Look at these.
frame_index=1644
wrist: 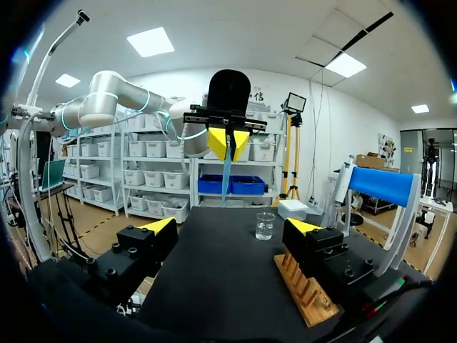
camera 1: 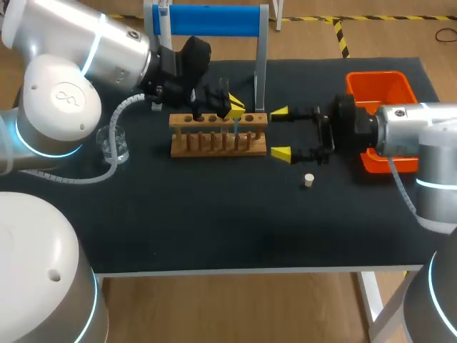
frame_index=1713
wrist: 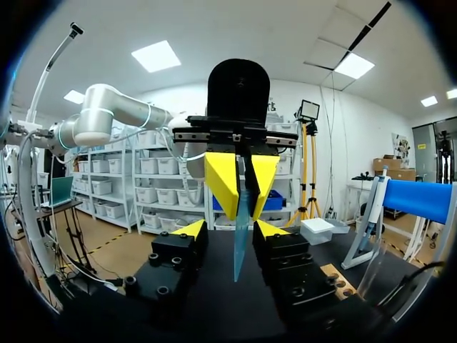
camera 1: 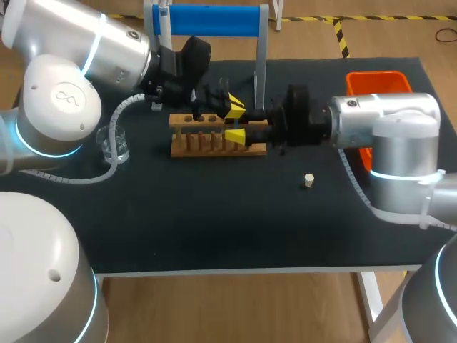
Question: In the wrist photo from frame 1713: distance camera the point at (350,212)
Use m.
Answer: 2.12

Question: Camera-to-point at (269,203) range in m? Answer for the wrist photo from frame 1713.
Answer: 1.70

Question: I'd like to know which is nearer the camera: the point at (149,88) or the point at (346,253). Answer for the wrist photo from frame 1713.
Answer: point at (346,253)

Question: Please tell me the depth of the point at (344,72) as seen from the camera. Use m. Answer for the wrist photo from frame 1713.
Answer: 1.61

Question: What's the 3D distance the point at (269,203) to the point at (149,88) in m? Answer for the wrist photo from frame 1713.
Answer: 2.97

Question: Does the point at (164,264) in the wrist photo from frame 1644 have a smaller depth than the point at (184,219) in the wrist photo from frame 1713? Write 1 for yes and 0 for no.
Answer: 1

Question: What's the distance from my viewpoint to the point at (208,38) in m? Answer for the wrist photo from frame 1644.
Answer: 1.49

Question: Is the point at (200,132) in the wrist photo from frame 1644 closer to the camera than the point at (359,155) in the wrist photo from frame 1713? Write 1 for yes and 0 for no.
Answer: 1

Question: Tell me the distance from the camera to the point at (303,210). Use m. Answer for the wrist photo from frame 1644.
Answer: 0.59

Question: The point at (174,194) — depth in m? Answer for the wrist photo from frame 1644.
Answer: 2.21

